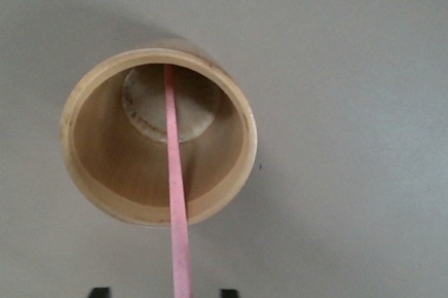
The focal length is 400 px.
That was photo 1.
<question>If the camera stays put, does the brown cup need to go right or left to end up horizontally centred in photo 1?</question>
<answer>right</answer>
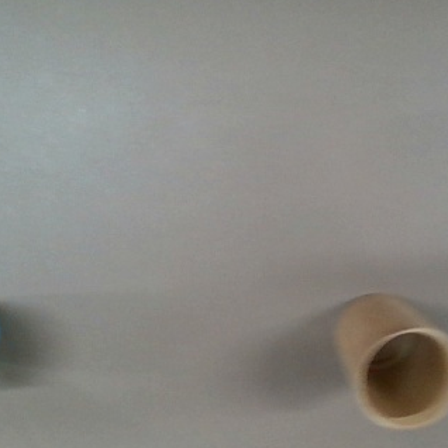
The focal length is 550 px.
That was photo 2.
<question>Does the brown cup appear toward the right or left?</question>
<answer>right</answer>
